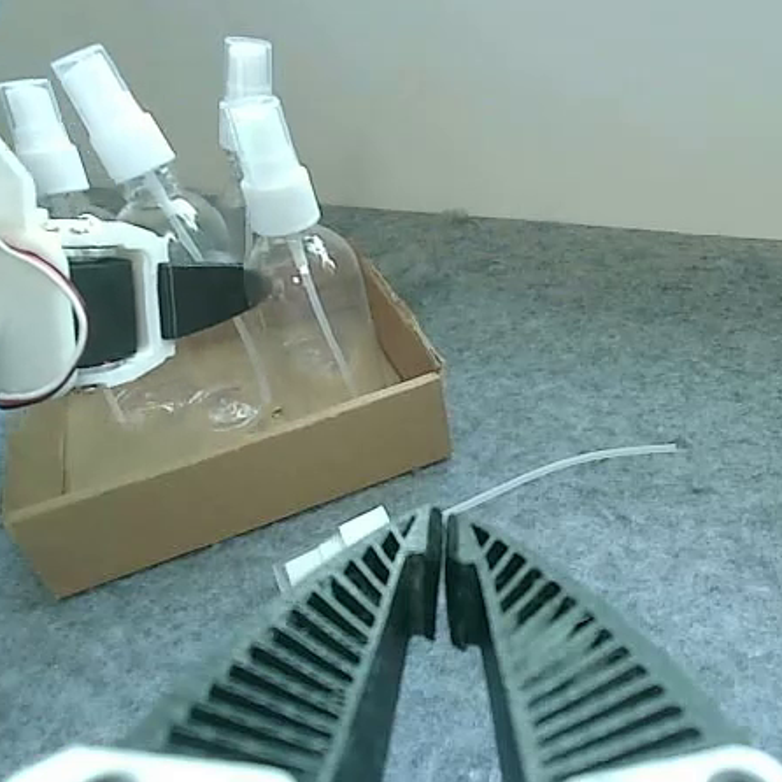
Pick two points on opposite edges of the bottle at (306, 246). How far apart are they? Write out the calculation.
Real size ≈ 3.4 cm
Opposite edges: (248, 264), (340, 237)
Apparent size = sqrt((340 - 248)^2 + (264 - 237)^2) = 96 px
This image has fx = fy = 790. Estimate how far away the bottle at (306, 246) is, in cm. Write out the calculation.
Depth = focal length * real size / apparent size = 790 * 3.4 / 96 = 28.0 cm
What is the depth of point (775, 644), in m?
0.237
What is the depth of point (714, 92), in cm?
41.4
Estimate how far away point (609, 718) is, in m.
0.086
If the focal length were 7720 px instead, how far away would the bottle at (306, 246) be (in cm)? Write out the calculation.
Depth = focal length * real size / apparent size = 7720 * 3.4 / 96 = 273.4 cm
